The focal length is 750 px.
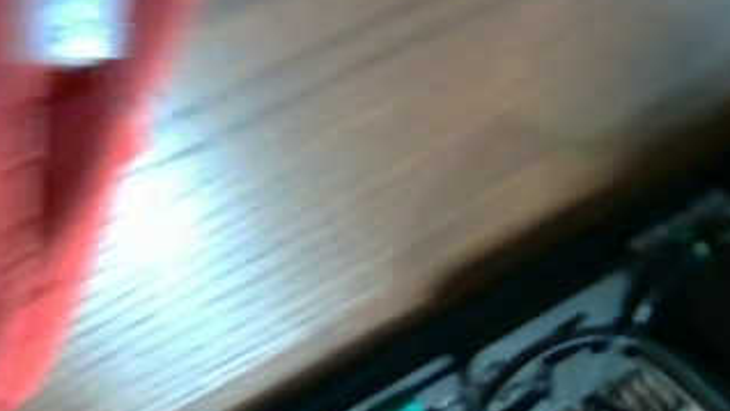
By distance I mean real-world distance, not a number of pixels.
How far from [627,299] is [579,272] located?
0.026 meters

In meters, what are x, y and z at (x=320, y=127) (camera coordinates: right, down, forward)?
(-0.014, -0.023, 0.221)

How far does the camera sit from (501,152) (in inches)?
10.49

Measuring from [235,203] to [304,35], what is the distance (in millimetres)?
52

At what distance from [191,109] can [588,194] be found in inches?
6.74

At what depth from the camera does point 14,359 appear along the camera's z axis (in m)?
0.130

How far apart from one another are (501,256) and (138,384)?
14.5 centimetres

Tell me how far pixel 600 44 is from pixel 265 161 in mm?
122

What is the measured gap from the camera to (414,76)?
23.0 cm

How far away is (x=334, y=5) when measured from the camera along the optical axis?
0.203m

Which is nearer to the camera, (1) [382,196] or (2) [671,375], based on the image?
(1) [382,196]

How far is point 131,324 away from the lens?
222mm

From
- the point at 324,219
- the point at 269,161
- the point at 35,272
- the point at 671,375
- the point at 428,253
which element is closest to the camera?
the point at 35,272

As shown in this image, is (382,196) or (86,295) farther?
(382,196)

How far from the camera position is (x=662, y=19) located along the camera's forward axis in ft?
0.896

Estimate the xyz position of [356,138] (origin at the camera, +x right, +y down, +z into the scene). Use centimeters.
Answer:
(-0.3, -2.0, 23.0)

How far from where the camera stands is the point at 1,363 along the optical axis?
0.127 metres

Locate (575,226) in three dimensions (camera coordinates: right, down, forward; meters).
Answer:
(0.081, 0.009, 0.311)

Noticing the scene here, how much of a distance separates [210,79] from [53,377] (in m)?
0.104

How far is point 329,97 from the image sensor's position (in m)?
0.217

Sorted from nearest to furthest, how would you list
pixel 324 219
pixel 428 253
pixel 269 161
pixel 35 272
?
pixel 35 272 → pixel 269 161 → pixel 324 219 → pixel 428 253

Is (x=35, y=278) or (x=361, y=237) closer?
(x=35, y=278)

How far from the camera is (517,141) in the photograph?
0.268 meters
